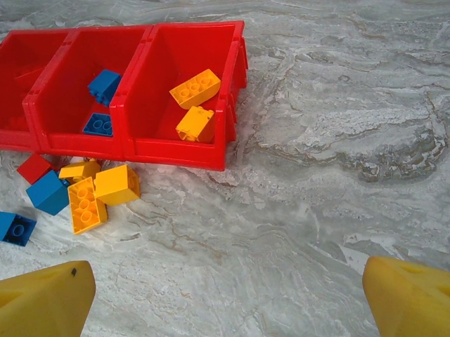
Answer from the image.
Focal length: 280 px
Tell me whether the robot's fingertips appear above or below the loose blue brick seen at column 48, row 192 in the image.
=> Below
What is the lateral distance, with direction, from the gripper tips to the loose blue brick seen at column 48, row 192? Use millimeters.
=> left 207
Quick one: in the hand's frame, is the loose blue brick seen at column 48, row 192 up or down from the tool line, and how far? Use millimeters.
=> down 88
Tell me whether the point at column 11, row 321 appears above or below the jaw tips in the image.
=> Below
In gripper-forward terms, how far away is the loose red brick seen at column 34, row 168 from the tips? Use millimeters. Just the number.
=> 237
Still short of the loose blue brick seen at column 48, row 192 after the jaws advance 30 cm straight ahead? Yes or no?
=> No
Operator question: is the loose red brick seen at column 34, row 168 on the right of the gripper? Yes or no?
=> No
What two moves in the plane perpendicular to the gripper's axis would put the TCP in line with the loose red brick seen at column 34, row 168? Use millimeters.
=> left 239; down 72
